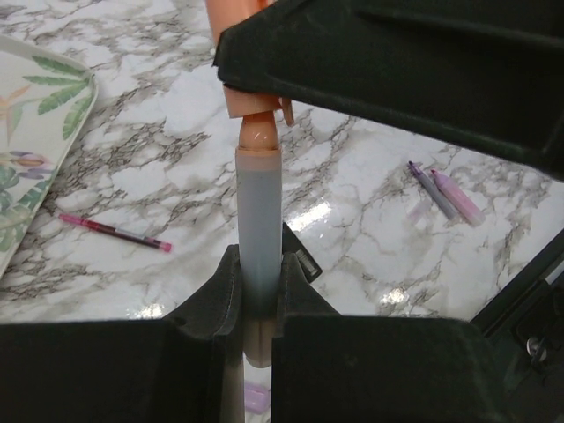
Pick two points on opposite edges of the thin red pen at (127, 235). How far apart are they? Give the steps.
Real span ≈ 11.7 cm
Opposite edges: (59, 215), (171, 248)
Apparent span = √((171 - 59)² + (248 - 215)²) = 117 px
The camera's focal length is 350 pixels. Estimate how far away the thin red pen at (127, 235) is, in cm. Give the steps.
Distance = focal length · real span / apparent span = 350 · 11.7 / 117 = 35.0 cm
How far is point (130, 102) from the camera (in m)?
0.419
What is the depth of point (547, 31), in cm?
7.3
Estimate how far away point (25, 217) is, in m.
0.340
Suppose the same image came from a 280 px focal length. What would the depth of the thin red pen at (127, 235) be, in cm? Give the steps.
Distance = focal length · real span / apparent span = 280 · 11.7 / 117 = 28.0 cm
